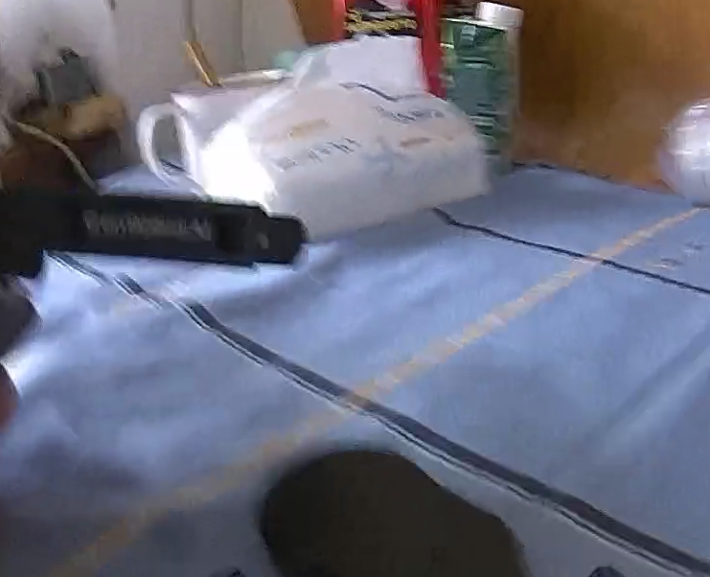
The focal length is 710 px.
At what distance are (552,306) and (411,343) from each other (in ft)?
0.217

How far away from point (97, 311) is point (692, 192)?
367mm

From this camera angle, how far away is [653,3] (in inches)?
19.51

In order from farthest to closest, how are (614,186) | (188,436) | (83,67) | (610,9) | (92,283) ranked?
1. (83,67)
2. (610,9)
3. (614,186)
4. (92,283)
5. (188,436)

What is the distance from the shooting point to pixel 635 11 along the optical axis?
1.669 feet

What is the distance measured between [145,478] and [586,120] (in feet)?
1.595

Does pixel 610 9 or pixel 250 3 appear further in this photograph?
pixel 250 3

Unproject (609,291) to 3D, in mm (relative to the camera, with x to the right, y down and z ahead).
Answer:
(115, -1, 310)

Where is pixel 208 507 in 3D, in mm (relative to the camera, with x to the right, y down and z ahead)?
(-45, 65, 207)

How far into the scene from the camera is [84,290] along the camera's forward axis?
37.4 cm

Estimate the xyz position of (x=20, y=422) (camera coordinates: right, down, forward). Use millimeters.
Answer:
(-135, 49, 262)

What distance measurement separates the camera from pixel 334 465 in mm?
214

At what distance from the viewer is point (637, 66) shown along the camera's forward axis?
0.526 m

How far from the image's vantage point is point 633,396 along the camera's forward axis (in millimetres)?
231

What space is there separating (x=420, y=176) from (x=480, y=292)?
0.122 m

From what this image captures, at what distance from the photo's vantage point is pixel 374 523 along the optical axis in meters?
0.188

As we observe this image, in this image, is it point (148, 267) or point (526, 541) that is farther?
point (148, 267)

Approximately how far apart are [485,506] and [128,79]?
2.420 feet

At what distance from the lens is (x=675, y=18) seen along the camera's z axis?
48.8 centimetres

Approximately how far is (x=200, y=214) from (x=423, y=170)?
0.237 metres

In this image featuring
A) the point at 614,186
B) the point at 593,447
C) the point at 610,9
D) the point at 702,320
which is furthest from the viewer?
the point at 610,9

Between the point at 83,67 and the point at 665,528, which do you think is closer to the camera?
the point at 665,528

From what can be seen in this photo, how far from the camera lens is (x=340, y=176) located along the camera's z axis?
0.392 meters
